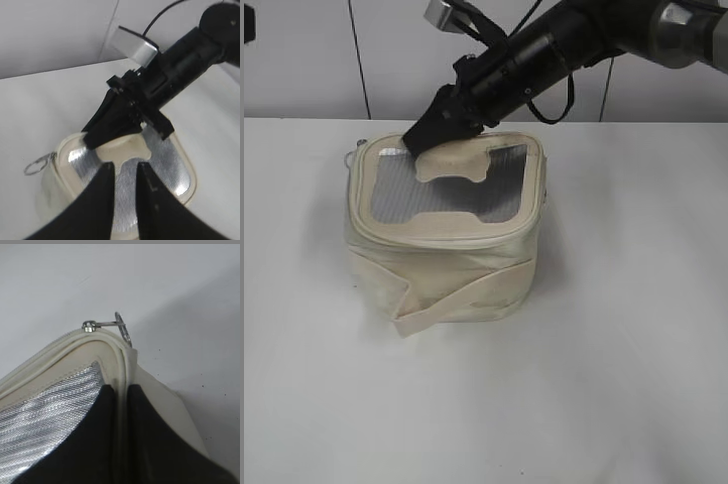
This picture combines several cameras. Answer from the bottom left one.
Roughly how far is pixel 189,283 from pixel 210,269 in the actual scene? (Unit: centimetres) Around 2.7 centimetres.
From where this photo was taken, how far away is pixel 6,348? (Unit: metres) Close to 0.398 metres.
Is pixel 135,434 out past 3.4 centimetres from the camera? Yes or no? Yes
